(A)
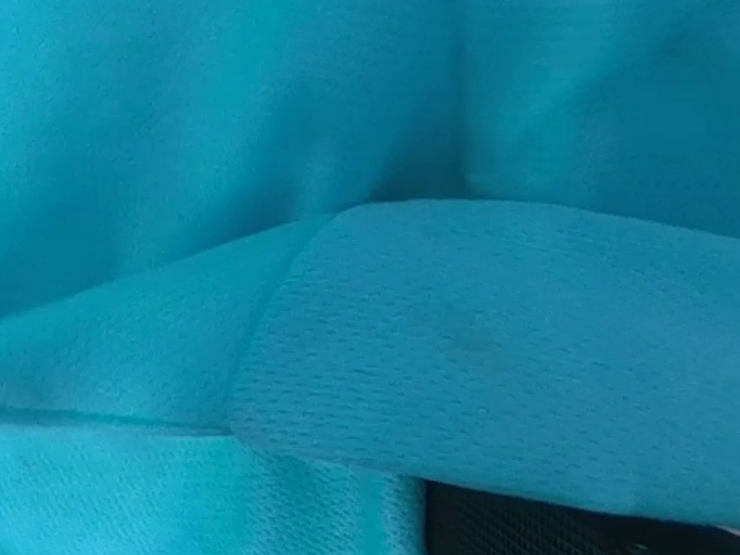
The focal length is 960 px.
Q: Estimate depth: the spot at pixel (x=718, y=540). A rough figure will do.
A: It's 10 cm away.
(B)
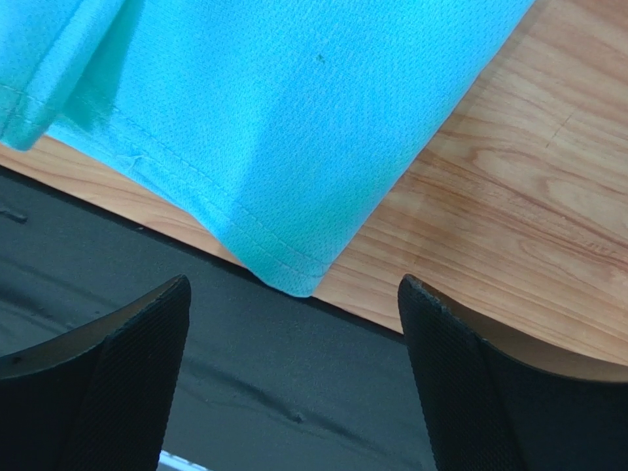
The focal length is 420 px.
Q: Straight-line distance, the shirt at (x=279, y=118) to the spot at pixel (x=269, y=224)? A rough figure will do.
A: 4 cm
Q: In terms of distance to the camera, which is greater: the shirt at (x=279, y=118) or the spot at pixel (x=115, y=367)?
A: The farther one is the shirt at (x=279, y=118).
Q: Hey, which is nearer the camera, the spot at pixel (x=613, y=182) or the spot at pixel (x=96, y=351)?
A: Looks like the spot at pixel (x=96, y=351).
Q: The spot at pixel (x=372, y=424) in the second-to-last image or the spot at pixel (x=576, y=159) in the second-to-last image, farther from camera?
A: the spot at pixel (x=576, y=159) in the second-to-last image
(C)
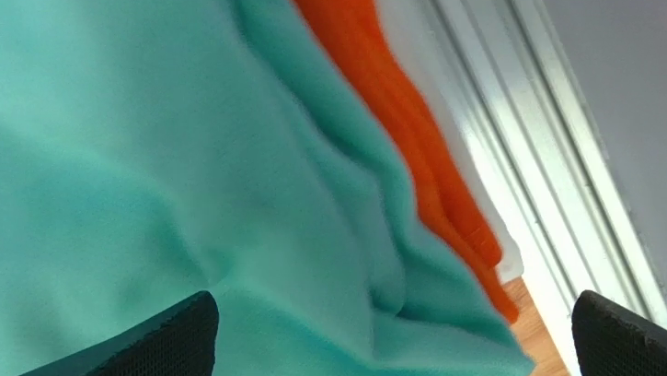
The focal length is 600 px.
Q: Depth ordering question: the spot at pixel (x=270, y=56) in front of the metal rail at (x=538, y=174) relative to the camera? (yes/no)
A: yes
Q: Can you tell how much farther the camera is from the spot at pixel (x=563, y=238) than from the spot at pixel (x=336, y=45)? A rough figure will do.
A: My estimate is 7 cm.
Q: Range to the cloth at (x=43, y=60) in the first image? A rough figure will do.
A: Somewhere near 13 cm.
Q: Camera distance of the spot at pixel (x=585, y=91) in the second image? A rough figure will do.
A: Close to 13 cm.
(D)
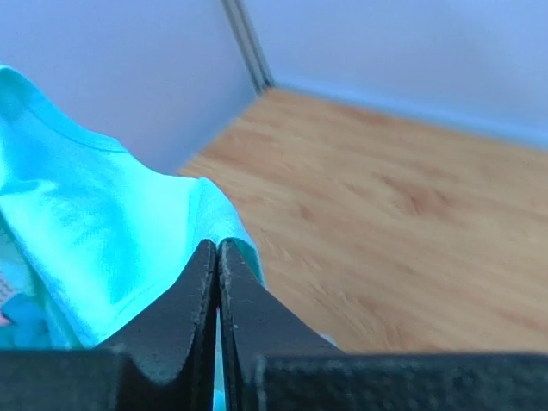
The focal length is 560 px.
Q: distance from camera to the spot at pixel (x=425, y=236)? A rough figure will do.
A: Around 75 cm.
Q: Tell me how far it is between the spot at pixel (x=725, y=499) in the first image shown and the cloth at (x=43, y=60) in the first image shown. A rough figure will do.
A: 10 cm or so.
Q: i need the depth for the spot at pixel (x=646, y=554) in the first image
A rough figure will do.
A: 9 cm or so.
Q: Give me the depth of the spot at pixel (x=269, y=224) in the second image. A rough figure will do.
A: The camera is 15 cm from the spot at pixel (x=269, y=224) in the second image.
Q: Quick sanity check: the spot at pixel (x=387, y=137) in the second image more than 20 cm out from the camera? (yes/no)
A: no
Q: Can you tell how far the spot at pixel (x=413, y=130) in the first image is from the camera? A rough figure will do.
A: The spot at pixel (x=413, y=130) in the first image sits about 14 cm away.
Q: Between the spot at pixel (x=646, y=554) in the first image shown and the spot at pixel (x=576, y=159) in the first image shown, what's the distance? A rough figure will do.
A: 6 cm
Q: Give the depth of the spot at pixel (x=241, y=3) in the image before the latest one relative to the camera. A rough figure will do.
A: Maybe 16 cm.
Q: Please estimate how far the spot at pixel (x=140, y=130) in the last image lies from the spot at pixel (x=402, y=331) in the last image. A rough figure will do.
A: Close to 56 cm.
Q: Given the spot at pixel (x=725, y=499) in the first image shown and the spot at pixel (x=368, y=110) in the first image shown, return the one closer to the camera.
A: That would be the spot at pixel (x=725, y=499) in the first image shown.
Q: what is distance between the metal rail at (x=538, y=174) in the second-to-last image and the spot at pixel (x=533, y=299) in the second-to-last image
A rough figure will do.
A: Straight line: 5 cm.
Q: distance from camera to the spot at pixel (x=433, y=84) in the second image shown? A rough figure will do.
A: I'd estimate 12 cm.
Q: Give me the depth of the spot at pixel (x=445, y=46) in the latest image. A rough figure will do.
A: It's 79 cm away.
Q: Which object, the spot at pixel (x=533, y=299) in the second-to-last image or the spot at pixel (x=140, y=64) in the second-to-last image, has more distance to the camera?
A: The spot at pixel (x=533, y=299) in the second-to-last image lies farther out.
